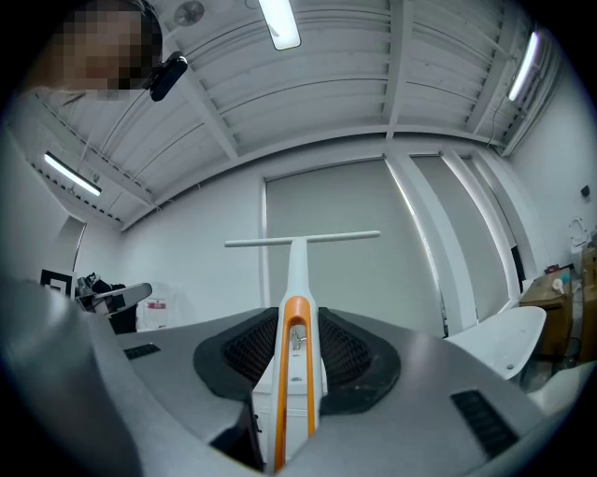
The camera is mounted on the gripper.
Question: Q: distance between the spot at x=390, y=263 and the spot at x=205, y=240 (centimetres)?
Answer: Roughly 180.6 cm.

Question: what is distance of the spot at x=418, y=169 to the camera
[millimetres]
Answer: Its depth is about 1150 mm.

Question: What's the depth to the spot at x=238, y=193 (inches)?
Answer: Around 58.2 in.

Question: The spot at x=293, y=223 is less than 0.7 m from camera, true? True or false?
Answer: false

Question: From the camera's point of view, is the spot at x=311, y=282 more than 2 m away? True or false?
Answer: false

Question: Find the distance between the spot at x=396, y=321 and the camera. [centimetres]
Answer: It's 87.6 cm away.

